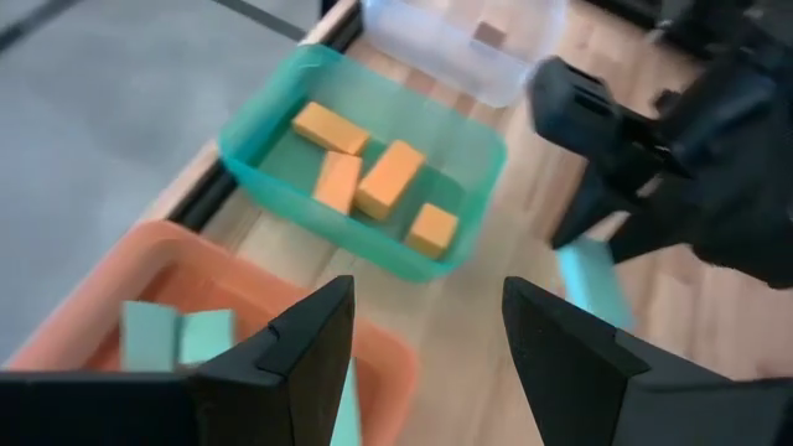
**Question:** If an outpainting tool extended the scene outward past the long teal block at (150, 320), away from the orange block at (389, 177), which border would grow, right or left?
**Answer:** left

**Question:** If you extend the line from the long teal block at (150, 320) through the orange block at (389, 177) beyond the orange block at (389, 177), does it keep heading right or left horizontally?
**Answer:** right

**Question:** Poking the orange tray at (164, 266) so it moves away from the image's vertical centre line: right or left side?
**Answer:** right

